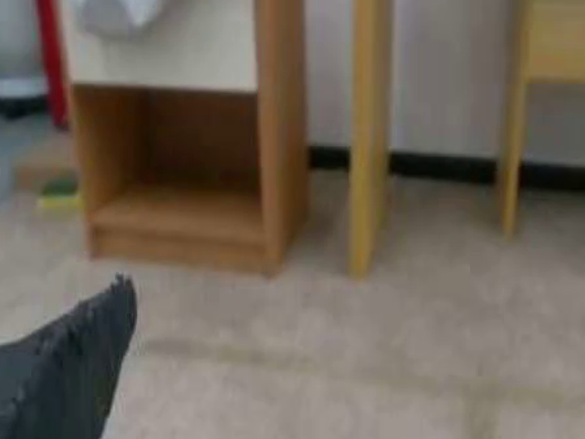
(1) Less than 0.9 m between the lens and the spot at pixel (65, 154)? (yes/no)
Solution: No
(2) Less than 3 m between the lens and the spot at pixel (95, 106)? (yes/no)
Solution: Yes
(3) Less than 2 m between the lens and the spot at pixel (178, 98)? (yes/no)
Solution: Yes
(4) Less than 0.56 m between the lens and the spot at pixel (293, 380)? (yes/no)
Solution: No
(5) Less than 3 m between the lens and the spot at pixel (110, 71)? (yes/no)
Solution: Yes
